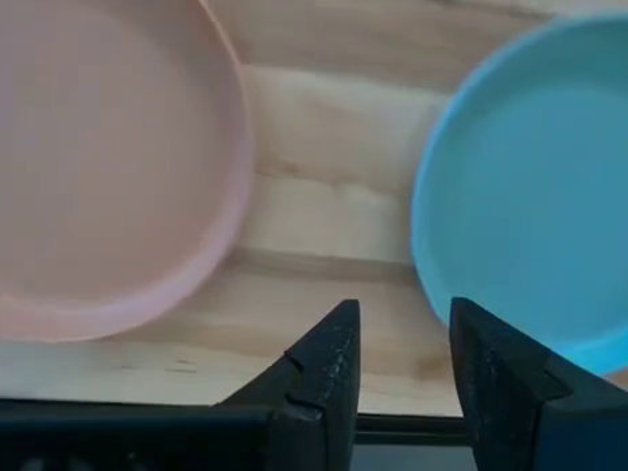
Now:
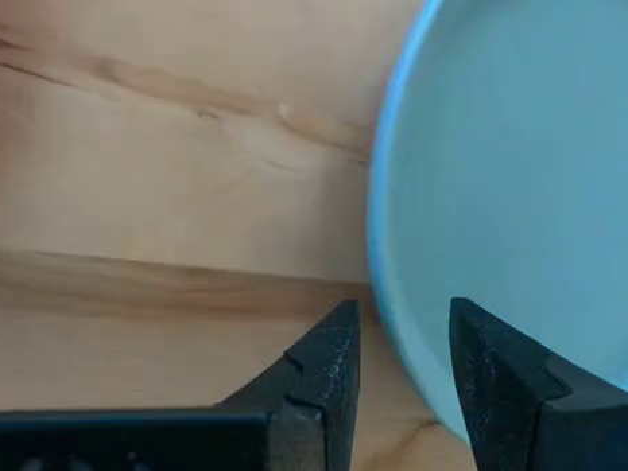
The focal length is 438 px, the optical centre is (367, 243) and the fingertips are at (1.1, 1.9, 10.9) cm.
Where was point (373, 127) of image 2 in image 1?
[414, 185]
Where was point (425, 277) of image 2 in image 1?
[447, 266]
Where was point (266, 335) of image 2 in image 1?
[361, 289]
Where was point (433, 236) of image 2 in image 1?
[449, 240]
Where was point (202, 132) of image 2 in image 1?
[331, 193]
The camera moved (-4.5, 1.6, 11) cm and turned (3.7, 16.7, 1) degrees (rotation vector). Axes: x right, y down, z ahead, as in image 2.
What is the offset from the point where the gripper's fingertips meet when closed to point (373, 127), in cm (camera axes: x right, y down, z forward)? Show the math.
Match in image 1: (414, 185)
Lens distortion: small
With the camera's turn undone = (414, 185) rotated by (-3.7, -16.7, -1) degrees = (285, 214)
Parallax in x = 285 - 373 = -88 px
Pixels from centre = 285 - 367 = -82 px
Depth = (focal length * move right - pixels from centre * move ahead) / parallax = (438 * (-4.5) - (-82) * 11) / (-88) = (-1971 - (-902)) / (-88) = -1069 / (-88) = 12.1 cm
Right of the camera = (x - centre x) * depth / focal length = (373 - 367) * 12.1 / 438 = 0.2 cm
Down from the camera = (y - centre y) * depth / focal length = (127 - 243) * 12.1 / 438 = -3.2 cm
From the fingertips = (right, down, depth) - fingertips = (0.2, -3.2, 12.1) - (1.1, 1.9, 10.9) = (-0.9, -5.1, 1.2) cm
Between the fingers? no
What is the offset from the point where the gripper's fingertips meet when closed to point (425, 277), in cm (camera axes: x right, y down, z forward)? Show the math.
Match in image 1: (447, 266)
Lens distortion: small
With the camera's turn undone = (447, 266) rotated by (-3.7, -16.7, -1) degrees = (319, 294)
Parallax in x = 319 - 425 = -106 px
Pixels from centre = 319 - 367 = -48 px
Depth = (focal length * move right - pixels from centre * move ahead) / parallax = (438 * (-4.5) - (-48) * 11) / (-106) = (-1971 - (-528)) / (-106) = -1443 / (-106) = 13.6 cm
Right of the camera = (x - centre x) * depth / focal length = (425 - 367) * 13.6 / 438 = 1.8 cm
Down from the camera = (y - centre y) * depth / focal length = (277 - 243) * 13.6 / 438 = 1.1 cm
From the fingertips = (right, down, depth) - fingertips = (1.8, 1.1, 13.6) - (1.1, 1.9, 10.9) = (0.7, -0.8, 2.7) cm
Between the fingers? no
